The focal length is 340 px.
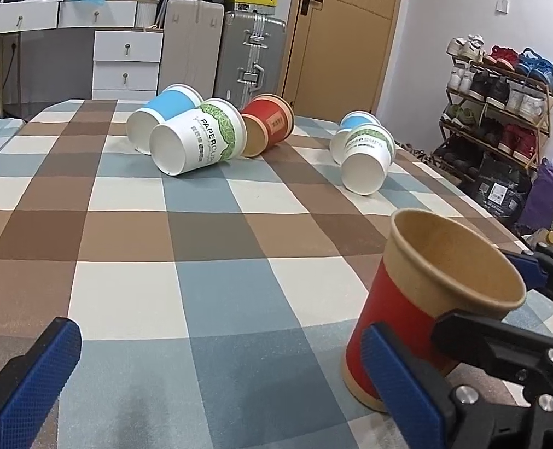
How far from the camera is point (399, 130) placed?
9.180ft

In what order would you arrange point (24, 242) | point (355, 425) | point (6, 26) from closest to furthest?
point (355, 425)
point (24, 242)
point (6, 26)

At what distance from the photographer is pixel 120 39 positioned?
1.461 meters

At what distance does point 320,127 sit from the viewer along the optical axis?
2.263 feet

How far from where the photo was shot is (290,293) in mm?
228

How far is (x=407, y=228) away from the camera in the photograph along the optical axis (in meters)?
0.167

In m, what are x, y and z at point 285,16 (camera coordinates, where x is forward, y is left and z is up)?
(2.248, -0.130, 1.596)

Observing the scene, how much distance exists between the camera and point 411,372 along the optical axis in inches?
3.32

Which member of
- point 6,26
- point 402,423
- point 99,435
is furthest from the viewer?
point 6,26

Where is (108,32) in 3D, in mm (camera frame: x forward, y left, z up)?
(1414, 854, 1040)

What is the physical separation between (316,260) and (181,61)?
171.2cm

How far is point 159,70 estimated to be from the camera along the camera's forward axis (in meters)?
1.618

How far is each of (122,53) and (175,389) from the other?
185.7 cm

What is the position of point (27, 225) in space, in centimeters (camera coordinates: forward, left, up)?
(22.4, 20.5, 0.0)

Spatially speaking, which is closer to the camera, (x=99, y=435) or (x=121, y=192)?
(x=99, y=435)

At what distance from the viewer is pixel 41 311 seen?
16.1cm

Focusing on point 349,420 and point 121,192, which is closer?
point 349,420

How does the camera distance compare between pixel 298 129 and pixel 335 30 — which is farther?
pixel 335 30

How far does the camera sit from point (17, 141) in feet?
1.180

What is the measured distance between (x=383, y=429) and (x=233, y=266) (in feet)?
0.493

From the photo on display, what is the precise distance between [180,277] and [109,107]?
1.564ft

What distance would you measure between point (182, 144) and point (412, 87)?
114.34 inches

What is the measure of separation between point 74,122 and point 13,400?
0.511m
